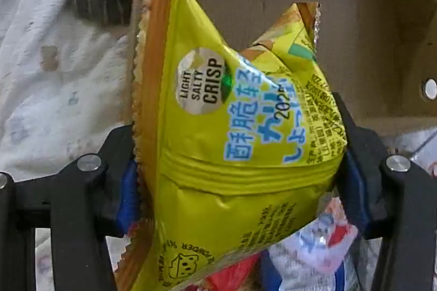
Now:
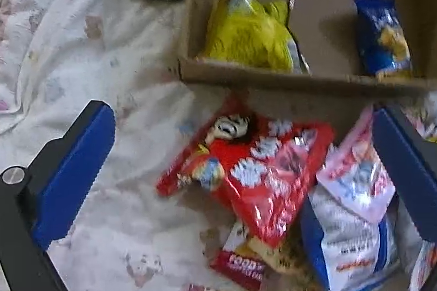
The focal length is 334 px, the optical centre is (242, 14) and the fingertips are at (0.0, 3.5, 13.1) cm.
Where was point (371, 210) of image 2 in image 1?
[327, 263]
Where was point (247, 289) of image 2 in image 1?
out of view
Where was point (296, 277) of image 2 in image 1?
out of view
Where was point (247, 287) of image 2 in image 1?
out of view
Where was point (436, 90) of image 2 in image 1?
[410, 131]
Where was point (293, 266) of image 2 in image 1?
out of view
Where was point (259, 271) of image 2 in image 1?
out of view
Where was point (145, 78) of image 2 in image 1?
[104, 117]
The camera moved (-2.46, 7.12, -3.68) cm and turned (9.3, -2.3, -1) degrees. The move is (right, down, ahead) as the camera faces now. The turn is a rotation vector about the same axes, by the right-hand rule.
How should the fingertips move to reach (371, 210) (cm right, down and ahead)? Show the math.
Same point in image 1: (327, 263)
Lens distortion: too large to triangulate
Depth ≈ 19.1 cm
Right of the camera ≈ 9.0 cm
Down from the camera ≈ 13.7 cm
From the fingertips = (right, down, depth) − fingertips = (9.0, 13.7, 19.1) − (0.0, 3.5, 13.1) = (9.0, 10.2, 6.0) cm
Would closing now pinch that exact spot? no
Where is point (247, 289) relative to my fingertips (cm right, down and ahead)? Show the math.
Same point in image 1: out of view, so can't triangulate
Depth ≈ 18.7 cm
Right of the camera ≈ 0.4 cm
Down from the camera ≈ 20.6 cm
From the fingertips = (right, down, depth) − fingertips = (0.4, 20.6, 18.7) − (0.0, 3.5, 13.1) = (0.4, 17.1, 5.6) cm
Would closing now pinch that exact spot? no
